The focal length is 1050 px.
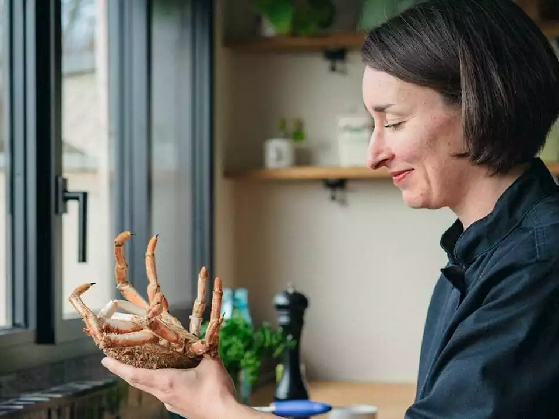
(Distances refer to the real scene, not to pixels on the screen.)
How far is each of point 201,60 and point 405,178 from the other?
65.7 inches

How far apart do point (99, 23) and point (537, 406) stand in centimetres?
165

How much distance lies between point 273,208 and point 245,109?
32cm

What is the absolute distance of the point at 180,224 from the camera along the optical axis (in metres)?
2.90

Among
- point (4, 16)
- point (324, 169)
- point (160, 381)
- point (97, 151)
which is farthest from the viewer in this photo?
point (324, 169)

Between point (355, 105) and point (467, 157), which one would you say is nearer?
point (467, 157)

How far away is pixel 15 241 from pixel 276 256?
1.27 metres

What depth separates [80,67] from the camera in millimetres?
2372

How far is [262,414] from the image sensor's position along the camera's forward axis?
1323 mm

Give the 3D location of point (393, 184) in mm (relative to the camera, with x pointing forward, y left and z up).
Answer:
(3084, -334, 74)

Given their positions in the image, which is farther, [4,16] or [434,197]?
[4,16]

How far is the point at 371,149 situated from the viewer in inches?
55.0

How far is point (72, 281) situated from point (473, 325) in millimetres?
1314

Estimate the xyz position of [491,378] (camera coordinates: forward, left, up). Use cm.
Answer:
(115, -23, -19)

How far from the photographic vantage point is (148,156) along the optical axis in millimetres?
2614

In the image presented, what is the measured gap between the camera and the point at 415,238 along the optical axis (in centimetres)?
313

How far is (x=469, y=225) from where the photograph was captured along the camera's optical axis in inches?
53.9

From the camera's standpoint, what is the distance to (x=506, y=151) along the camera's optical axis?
1332mm

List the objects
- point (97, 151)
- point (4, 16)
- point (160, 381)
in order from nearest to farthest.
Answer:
point (160, 381), point (4, 16), point (97, 151)

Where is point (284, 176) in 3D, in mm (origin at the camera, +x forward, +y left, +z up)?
(3039, -15, 95)

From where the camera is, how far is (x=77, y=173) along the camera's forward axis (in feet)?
7.76

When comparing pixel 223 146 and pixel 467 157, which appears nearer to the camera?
pixel 467 157

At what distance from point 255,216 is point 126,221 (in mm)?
662
